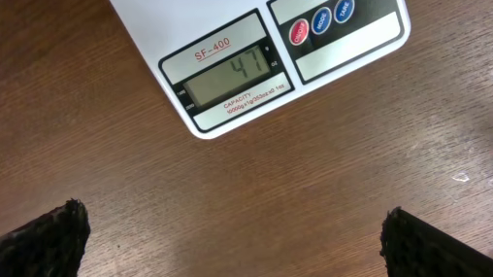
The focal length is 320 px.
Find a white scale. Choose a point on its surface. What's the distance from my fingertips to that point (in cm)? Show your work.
Where the fingertips would meet: pixel (238, 224), depth ≈ 9.5 cm
White scale: pixel (254, 22), depth ≈ 18.5 cm
Ahead = object depth - fingertip depth = 18.5 - 9.5 = 9.0 cm
Right of the fingertips ≈ 0.9 cm
Down from the fingertips ≈ -8.6 cm
Straight-line distance = √(ahead² + right² + down²) = √(9.0² + 0.9² + (-8.6)²) = 12.5 cm
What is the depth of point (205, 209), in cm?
24.3
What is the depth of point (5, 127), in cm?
22.8
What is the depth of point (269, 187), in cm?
23.7
